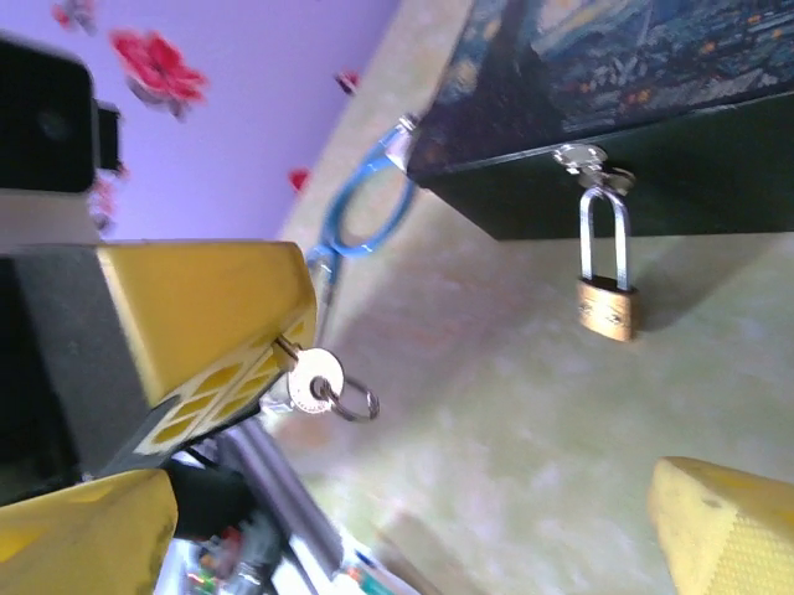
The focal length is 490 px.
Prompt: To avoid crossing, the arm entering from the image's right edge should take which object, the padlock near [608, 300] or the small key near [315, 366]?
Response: the padlock

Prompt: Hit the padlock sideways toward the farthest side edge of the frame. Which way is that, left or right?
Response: left

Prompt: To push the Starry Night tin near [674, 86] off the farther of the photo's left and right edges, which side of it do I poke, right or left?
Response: right

